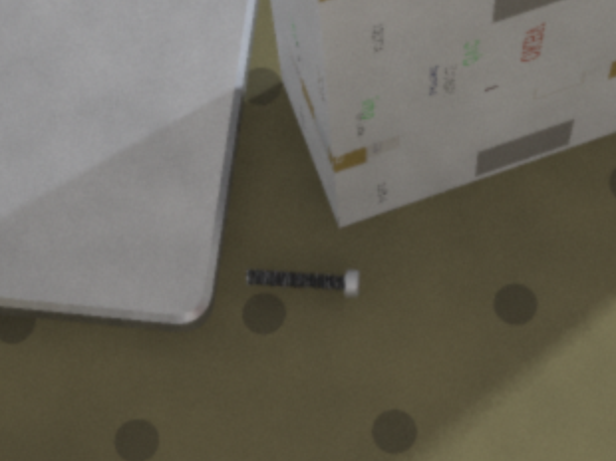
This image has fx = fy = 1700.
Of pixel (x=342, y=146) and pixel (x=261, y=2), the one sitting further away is pixel (x=261, y=2).
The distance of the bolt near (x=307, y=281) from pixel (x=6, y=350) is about 9 cm.
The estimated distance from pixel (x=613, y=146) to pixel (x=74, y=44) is 16 cm.
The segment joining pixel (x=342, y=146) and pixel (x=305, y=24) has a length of 4 cm.
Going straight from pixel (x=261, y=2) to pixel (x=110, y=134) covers 7 cm.
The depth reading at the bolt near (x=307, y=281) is 48 cm.
